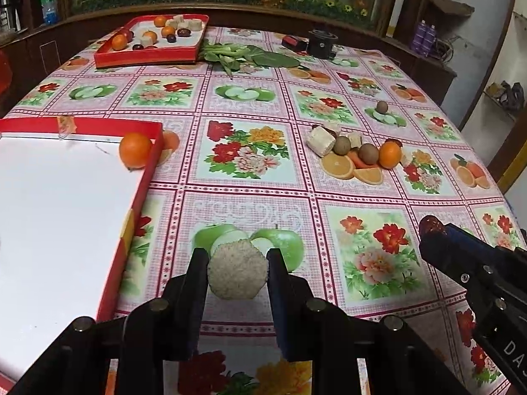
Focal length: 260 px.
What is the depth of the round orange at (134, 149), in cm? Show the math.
True span ≈ 3.2 cm
Opposite edges: (130, 169), (138, 132)
Span in the image = √((138 - 130)² + (169 - 132)²) = 38 px
Depth = focal length · true span / span in the image = 260 · 3.2 / 38 = 21.9 cm
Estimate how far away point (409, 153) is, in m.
0.27
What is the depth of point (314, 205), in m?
0.22
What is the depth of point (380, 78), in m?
0.46
